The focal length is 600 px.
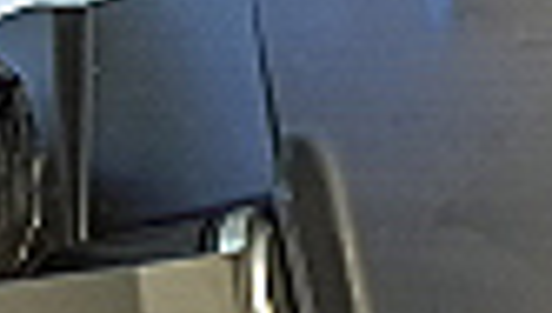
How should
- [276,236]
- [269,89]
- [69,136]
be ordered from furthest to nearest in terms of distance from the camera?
[69,136] > [269,89] > [276,236]

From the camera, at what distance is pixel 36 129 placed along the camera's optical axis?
1.496 feet

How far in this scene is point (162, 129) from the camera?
471 mm

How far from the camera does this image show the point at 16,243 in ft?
1.218

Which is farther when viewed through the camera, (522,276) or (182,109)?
(182,109)

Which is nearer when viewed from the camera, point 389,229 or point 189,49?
point 389,229

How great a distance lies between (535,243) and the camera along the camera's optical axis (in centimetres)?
37.8

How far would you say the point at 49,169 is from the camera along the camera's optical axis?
48.0cm

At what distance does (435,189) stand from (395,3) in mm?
135

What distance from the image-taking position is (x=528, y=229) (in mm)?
380

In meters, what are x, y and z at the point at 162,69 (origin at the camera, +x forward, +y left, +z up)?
(0.485, 0.092, 0.071)

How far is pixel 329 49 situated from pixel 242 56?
0.069 metres

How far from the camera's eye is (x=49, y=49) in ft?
1.739

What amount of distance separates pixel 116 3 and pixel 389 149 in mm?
278

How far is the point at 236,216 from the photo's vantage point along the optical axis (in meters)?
0.357

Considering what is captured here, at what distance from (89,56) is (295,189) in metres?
0.233

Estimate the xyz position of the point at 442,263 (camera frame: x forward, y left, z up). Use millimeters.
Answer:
(387, -105, -67)

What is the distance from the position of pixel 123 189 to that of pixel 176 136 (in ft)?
0.203

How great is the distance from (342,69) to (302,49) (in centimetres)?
3.4

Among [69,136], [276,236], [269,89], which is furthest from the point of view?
[69,136]

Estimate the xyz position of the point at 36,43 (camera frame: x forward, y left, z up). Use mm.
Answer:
(540, 220, 104)

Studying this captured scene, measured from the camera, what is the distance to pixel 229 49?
1.524ft

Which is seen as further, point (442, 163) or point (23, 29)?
point (23, 29)
